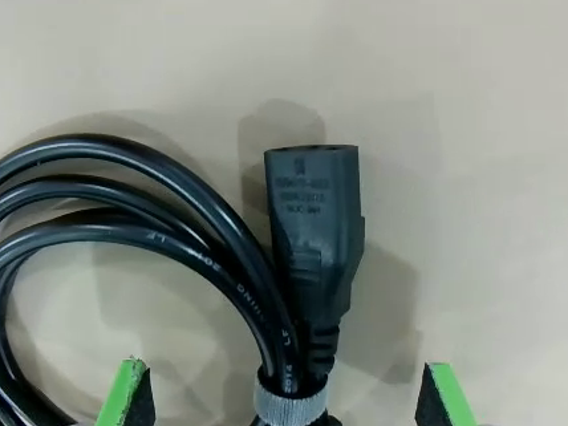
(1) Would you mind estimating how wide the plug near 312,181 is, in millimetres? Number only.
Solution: 21
